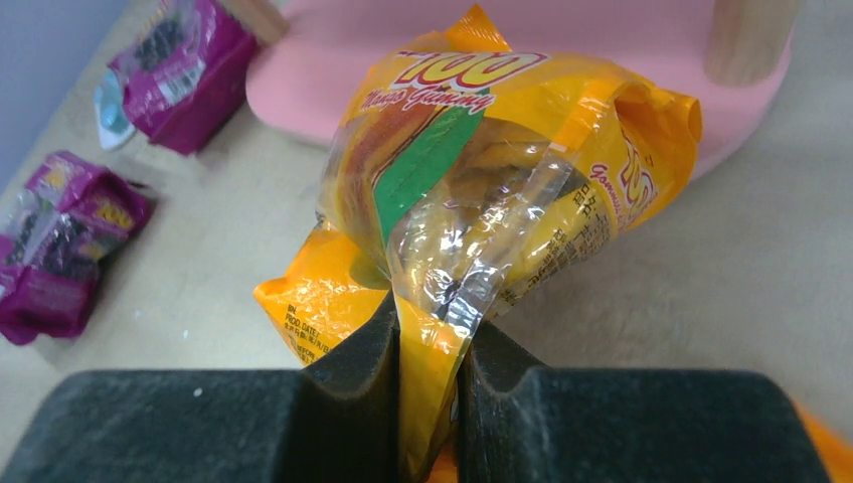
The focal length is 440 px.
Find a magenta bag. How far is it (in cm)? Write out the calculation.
Location: (78, 213)
Edges: (6, 336), (106, 169)
Span in pixels = sqrt((106 - 6)^2 + (336 - 169)^2) = 195 px
Physical span ≈ 16.4 cm
Distance from the camera = focal length * physical span / span in pixels = 440 * 16.4 / 195 = 37.0 cm
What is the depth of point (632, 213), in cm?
12.7
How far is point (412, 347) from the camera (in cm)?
9.6
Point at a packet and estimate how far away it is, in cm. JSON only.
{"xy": [510, 155], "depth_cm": 10.8}
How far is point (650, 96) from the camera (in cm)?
11.8
